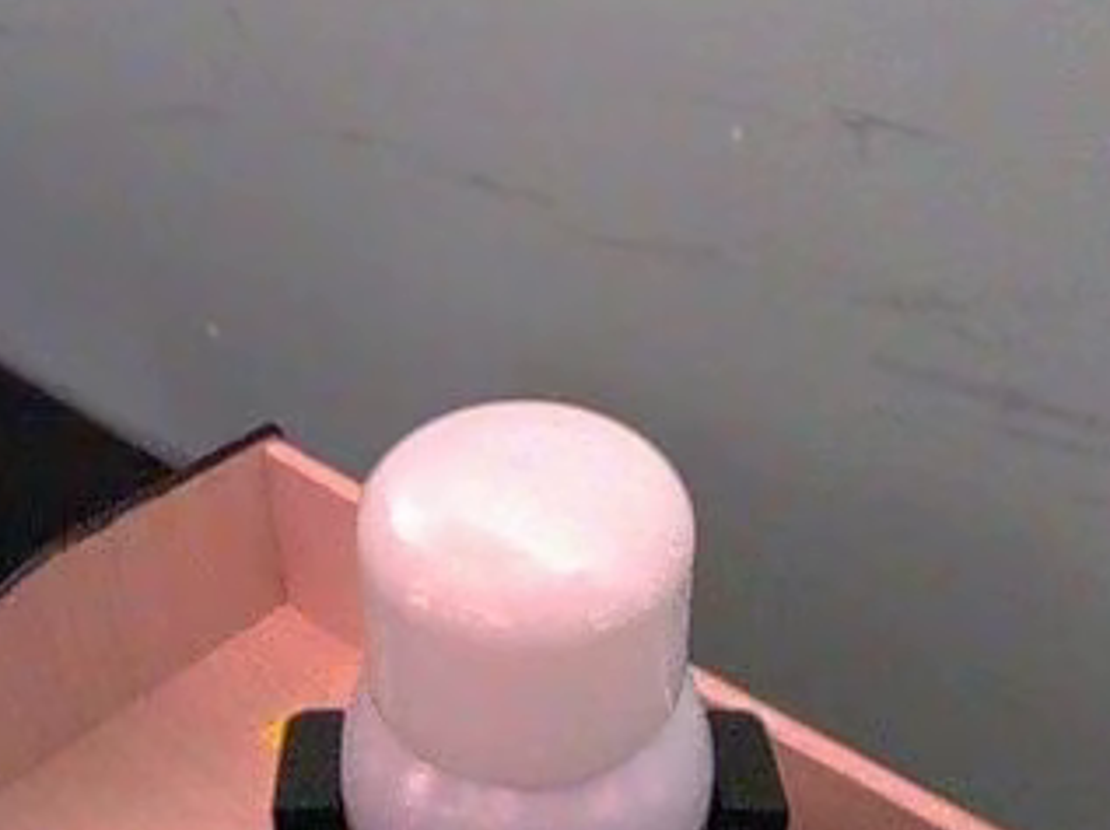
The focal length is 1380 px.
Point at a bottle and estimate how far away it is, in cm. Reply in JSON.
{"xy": [526, 733], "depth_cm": 12.9}
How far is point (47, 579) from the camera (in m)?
0.327
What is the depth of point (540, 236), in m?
0.398
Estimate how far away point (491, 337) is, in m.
0.432
